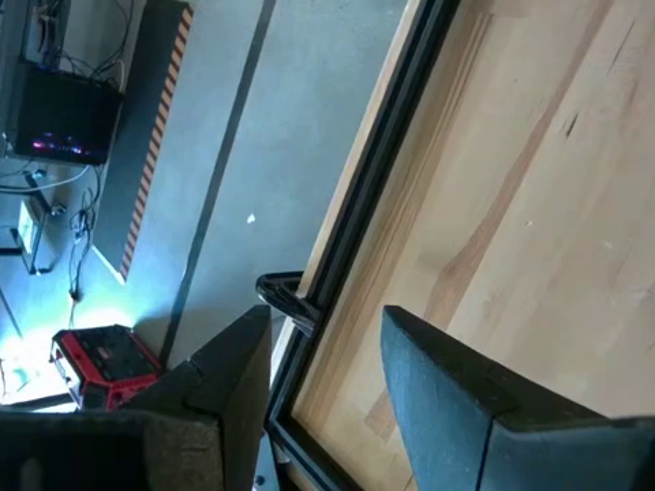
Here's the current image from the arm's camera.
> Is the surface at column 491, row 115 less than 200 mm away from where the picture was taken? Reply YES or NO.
NO
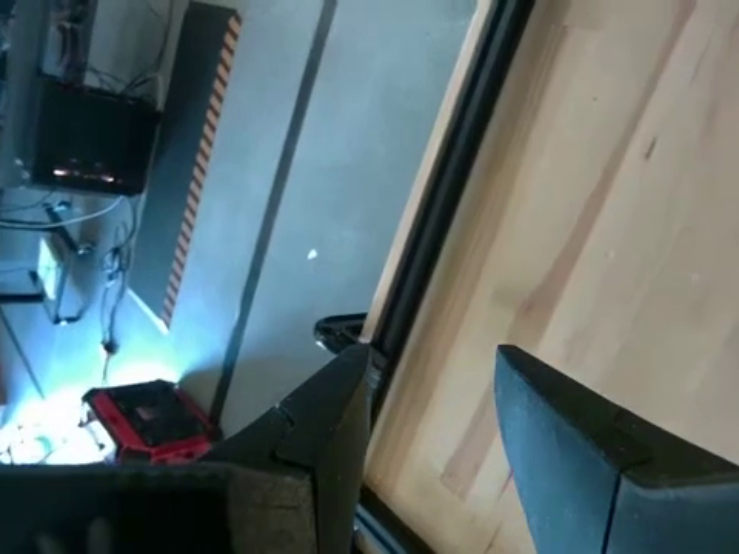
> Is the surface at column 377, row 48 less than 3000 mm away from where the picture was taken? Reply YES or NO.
YES
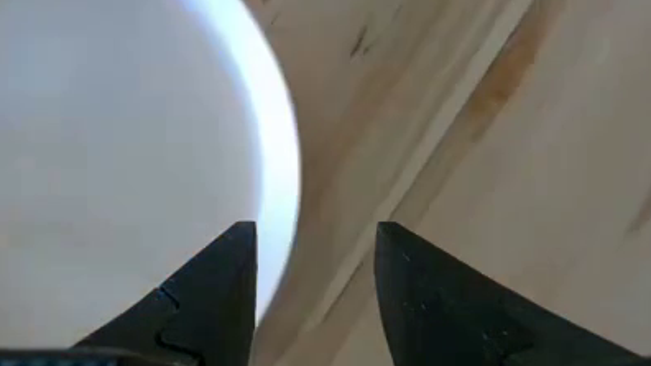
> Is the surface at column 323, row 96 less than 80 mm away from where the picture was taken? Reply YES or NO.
NO
